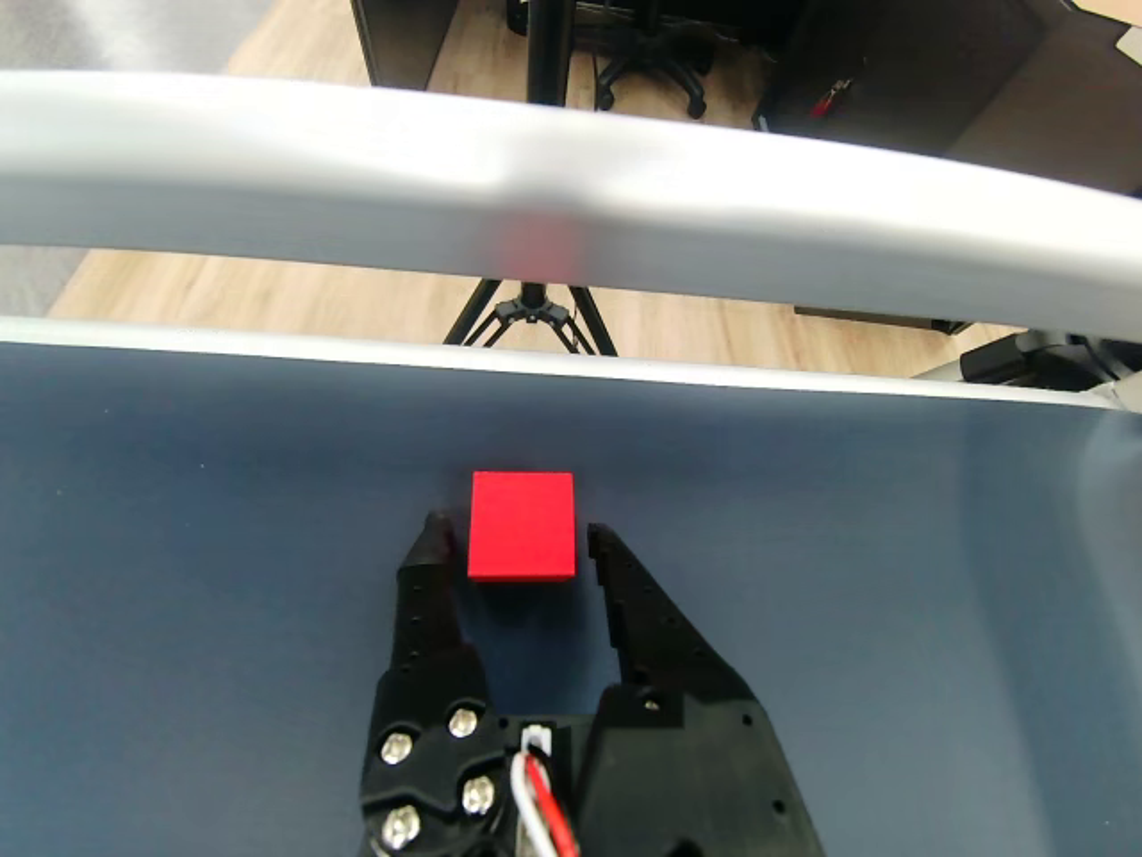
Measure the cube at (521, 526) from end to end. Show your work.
Physical span ≈ 3.3 cm
Edge pixels: (521, 472), (521, 581)
Apparent span = 581 - 472 = 109 px
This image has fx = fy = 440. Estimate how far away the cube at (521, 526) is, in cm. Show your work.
Depth = focal length · physical span / apparent span = 440 · 3.3 / 109 = 13.3 cm
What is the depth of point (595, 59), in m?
1.498
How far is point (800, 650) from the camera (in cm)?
15.6
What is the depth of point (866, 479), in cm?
18.2
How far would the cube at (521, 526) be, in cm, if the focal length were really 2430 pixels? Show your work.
Depth = focal length · physical span / apparent span = 2430 · 3.3 / 109 = 73.6 cm
